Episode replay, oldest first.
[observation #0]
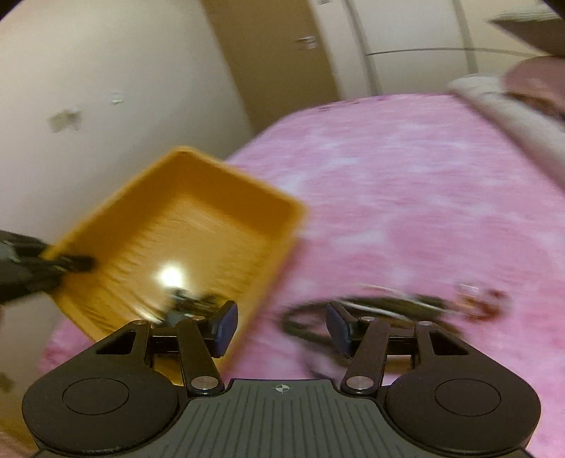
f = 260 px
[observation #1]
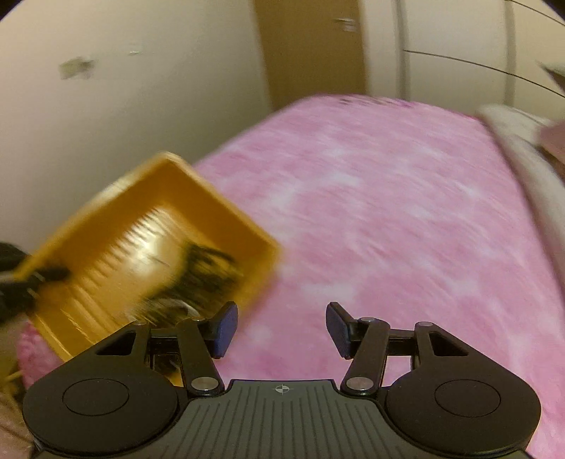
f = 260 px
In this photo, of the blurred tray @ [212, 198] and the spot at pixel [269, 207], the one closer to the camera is the blurred tray @ [212, 198].
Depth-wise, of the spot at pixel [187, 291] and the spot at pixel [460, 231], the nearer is the spot at pixel [187, 291].
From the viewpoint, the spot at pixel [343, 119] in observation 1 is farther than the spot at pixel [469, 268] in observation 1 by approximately 0.47 m.
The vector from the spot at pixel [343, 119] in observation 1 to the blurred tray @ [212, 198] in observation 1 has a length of 0.65 m.
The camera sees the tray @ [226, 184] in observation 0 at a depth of 0.33 m.
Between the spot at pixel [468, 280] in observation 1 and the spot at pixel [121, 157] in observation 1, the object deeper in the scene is the spot at pixel [121, 157] in observation 1.
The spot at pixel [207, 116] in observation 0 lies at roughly 1.78 m from the camera.
